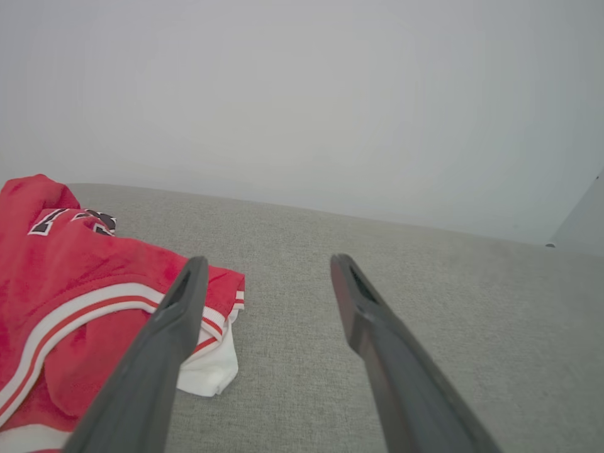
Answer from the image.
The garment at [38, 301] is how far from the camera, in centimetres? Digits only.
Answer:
16
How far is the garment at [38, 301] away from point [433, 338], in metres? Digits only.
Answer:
0.30
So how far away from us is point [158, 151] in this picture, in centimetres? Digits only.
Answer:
52
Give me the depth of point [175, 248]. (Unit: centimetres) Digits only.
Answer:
32
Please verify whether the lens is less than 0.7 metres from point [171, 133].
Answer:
Yes
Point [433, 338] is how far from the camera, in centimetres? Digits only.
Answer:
28
